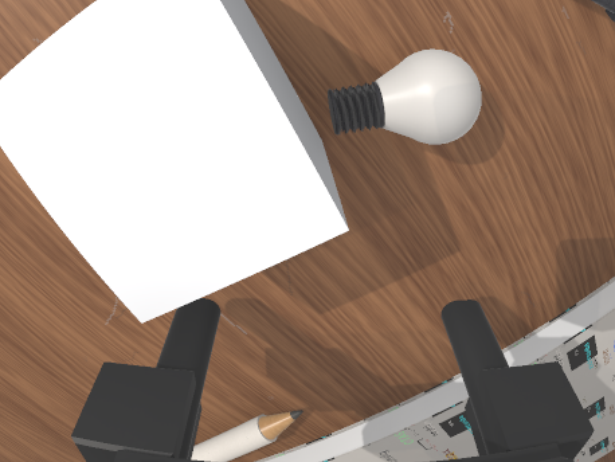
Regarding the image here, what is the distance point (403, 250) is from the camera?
14.2 cm

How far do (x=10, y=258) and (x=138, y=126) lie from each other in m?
0.108

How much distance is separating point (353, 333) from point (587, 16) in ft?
0.442

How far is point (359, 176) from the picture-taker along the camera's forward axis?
0.127 metres

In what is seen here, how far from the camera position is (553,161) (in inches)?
5.07

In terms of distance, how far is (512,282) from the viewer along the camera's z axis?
15.3 centimetres

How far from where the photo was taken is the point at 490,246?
144 mm

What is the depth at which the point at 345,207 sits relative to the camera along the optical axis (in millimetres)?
132

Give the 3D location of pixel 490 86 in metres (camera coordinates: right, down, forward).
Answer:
(0.053, -0.041, 0.115)

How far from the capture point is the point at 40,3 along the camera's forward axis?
9.3cm

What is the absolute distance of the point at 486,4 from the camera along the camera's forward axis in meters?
0.103

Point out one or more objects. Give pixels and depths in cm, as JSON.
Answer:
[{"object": "marker", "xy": [245, 438], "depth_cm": 17.3}, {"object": "book", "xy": [596, 345], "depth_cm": 15.9}, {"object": "block", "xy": [168, 137], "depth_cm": 6.7}, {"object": "bulb", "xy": [414, 100], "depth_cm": 9.5}]

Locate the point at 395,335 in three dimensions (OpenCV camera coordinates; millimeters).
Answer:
(33, 39, 161)
